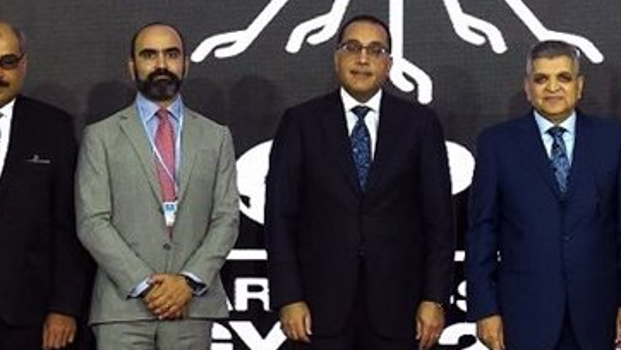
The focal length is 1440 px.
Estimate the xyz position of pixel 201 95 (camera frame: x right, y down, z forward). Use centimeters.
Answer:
(-40, -29, 526)

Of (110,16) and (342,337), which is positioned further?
(110,16)

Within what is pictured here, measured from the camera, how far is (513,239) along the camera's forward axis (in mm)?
4277

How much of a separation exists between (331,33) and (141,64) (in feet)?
3.01

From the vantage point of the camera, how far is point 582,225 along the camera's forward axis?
13.8ft

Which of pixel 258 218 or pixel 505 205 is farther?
pixel 258 218

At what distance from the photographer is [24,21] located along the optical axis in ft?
17.5

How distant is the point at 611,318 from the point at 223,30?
1.85m

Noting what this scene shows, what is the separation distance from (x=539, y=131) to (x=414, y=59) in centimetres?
95

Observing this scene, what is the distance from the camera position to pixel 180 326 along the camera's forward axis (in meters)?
4.42

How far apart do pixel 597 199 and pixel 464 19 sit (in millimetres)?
1178

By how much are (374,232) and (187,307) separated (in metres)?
0.62

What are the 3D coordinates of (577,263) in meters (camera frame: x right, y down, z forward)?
(0.78, 0.26, 4.21)

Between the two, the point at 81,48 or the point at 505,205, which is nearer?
the point at 505,205

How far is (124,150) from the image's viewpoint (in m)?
4.50

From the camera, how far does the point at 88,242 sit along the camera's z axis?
4.43m

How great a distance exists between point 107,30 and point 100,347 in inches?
53.6

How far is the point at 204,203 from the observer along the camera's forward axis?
450 centimetres

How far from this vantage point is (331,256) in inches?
172

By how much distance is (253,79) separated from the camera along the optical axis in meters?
5.25

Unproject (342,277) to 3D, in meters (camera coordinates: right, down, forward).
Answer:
(0.10, 0.31, 4.35)
